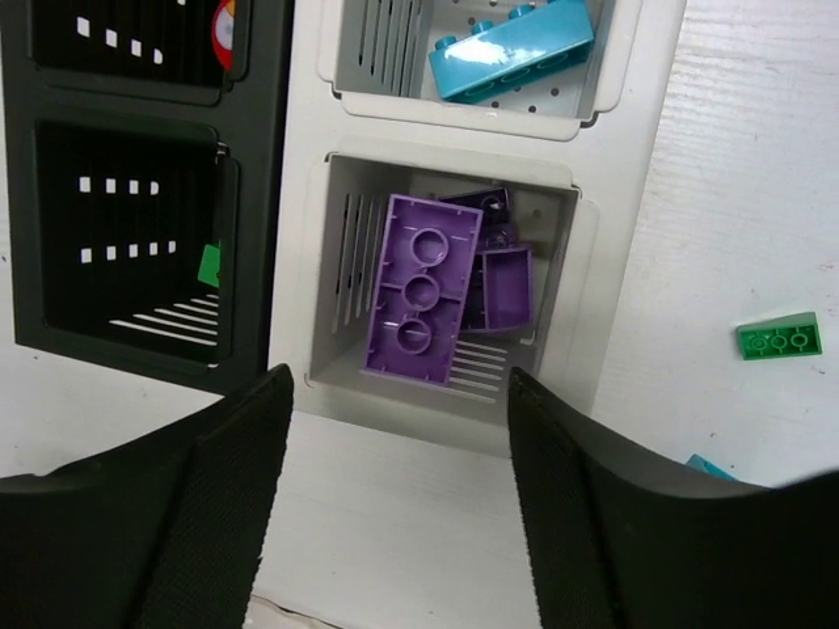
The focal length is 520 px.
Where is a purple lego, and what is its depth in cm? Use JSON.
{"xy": [429, 245], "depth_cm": 17.8}
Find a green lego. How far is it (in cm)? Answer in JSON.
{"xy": [781, 337], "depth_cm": 24.3}
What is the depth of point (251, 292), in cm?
17.3
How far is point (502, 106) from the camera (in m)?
0.240
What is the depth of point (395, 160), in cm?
15.1
